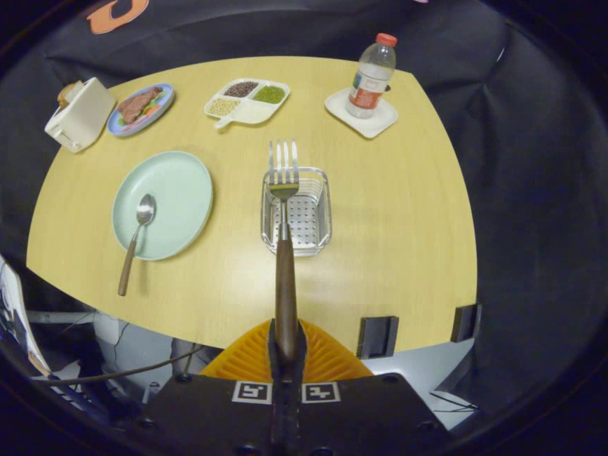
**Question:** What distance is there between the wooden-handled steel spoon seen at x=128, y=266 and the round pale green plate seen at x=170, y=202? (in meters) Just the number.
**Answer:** 0.139

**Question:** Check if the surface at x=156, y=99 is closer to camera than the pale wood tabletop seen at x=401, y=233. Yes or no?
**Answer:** no

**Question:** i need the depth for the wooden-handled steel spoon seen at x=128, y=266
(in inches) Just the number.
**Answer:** 9.8

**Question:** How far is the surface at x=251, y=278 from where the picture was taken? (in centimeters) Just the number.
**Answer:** 30.0

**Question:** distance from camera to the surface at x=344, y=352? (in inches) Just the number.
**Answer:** 3.7

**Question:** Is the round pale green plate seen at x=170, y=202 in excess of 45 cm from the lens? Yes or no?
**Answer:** no

